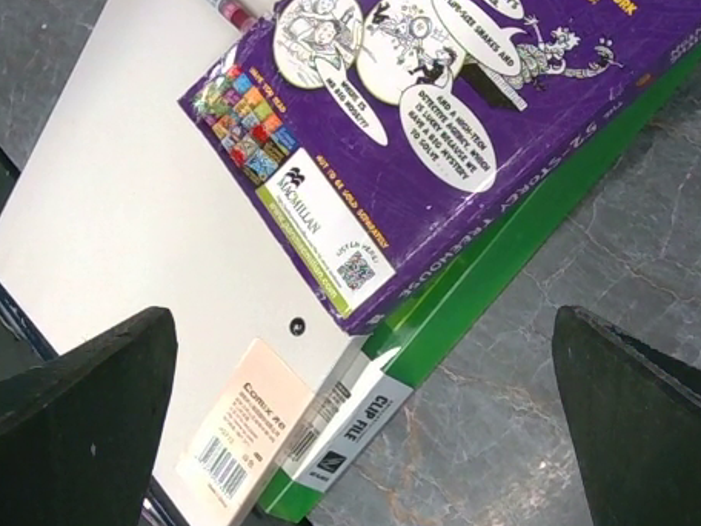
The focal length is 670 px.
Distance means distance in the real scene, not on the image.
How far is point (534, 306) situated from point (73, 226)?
0.253m

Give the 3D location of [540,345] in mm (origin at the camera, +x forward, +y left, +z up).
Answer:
(283, -81, -35)

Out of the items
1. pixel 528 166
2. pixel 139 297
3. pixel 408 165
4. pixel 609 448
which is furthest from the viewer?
pixel 139 297

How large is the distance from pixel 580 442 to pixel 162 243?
256 mm

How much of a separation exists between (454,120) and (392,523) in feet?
0.621

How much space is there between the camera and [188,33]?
0.339 m

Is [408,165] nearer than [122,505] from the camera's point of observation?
No

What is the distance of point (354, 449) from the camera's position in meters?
0.314

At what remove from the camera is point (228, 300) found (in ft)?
1.036

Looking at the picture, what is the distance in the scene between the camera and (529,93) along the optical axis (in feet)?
0.748

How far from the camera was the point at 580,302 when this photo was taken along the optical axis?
0.275m

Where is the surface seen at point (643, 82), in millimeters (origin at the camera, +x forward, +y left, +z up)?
(220, -99, 61)

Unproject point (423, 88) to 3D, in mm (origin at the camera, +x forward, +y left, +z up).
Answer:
(247, -28, 66)

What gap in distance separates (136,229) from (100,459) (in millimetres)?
256

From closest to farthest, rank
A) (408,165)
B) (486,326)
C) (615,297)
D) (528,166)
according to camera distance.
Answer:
1. (528,166)
2. (408,165)
3. (615,297)
4. (486,326)

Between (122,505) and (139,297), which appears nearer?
(122,505)

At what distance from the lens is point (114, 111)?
36.2 cm

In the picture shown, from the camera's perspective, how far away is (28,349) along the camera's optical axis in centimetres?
39.8

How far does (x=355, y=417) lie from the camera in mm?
304

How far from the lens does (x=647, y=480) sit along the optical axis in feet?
0.325

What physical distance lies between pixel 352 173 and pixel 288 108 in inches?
1.67

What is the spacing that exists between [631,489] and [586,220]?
184 mm

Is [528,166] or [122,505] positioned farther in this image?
[528,166]
